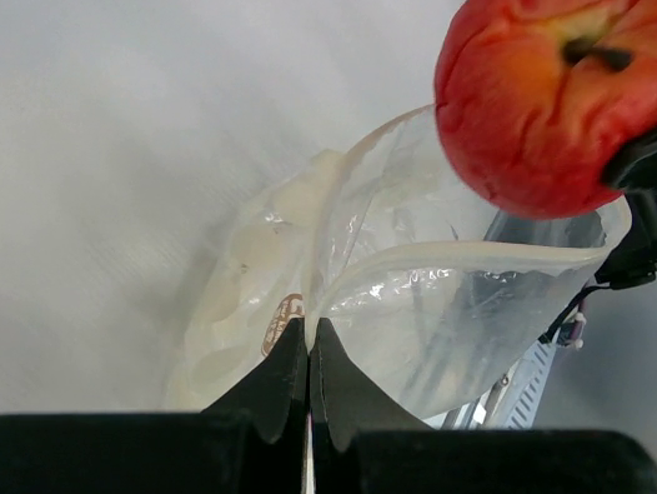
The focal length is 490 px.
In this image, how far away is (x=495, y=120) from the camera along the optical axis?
0.375ft

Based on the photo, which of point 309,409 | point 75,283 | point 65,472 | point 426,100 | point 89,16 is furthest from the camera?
point 426,100

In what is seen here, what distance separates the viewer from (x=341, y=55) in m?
0.434

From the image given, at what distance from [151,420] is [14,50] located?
0.315 metres

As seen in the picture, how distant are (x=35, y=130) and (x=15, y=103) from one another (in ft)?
0.059

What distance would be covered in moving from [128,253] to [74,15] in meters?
0.154

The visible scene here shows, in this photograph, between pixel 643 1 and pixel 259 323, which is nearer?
pixel 643 1

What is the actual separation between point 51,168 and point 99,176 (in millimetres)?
25

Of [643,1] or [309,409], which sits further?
[643,1]

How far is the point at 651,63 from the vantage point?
10.6 centimetres

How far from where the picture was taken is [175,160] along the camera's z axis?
30.9 centimetres

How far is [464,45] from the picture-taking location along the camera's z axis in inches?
4.71

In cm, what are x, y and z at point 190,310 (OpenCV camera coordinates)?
(-8.2, 3.8, 28.6)

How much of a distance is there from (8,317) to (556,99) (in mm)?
249

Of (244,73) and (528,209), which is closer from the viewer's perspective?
(528,209)

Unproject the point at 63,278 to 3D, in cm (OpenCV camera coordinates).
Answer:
(-14.1, 1.6, 25.0)

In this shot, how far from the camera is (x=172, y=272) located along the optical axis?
287 millimetres

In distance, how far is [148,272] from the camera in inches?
10.93

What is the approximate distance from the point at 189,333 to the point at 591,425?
423 mm

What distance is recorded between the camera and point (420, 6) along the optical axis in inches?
20.98

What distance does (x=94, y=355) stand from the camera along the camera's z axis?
248 mm

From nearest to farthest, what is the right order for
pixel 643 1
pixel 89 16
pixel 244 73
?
pixel 643 1, pixel 89 16, pixel 244 73

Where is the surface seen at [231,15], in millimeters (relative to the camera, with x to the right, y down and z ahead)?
(-74, -175, 373)
